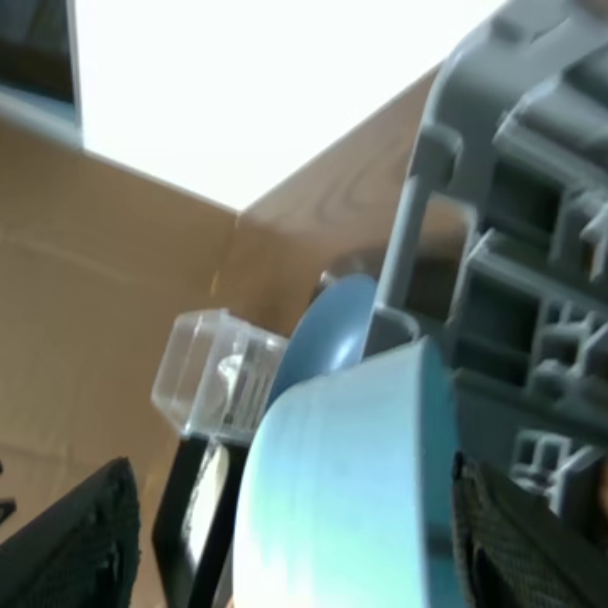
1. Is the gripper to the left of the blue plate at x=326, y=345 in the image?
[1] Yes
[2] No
[1]
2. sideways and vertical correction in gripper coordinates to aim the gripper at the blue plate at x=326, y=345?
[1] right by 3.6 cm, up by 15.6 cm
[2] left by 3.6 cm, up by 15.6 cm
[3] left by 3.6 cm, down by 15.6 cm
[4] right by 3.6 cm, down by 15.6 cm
[4]
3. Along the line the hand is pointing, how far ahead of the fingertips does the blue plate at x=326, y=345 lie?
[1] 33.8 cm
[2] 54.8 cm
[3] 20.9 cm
[1]
